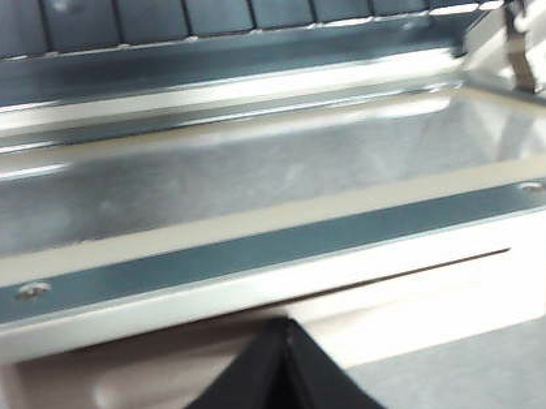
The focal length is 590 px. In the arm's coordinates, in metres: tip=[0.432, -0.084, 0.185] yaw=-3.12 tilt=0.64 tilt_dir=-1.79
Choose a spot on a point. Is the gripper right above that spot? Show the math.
Point: at (283, 327)
Spot straight below the gripper: (231, 369)
Offset right in the picture ≈ -0.001 m
Offset up in the picture ≈ 0.007 m
Picture right, in the arm's axes = (cos(yaw), sin(yaw)) = (cos(-3.12), sin(-3.12)) = (-1.000, -0.022)
Picture up, in the arm's axes = (-sin(yaw), cos(yaw)) = (0.022, -1.000)
Move = offset right × picture right + offset up × picture up = -0.001 × (-1.000, -0.022) + 0.007 × (0.022, -1.000) = (0.001, -0.007) m
Goal = tip + move = (0.432, -0.084) + (0.001, -0.007) = (0.433, -0.091) m
Length of the move = √(0.001² + (-0.007)²) = 0.007 m
Lined up (within 0.02 m)? 0.007 < 0.02, so yes
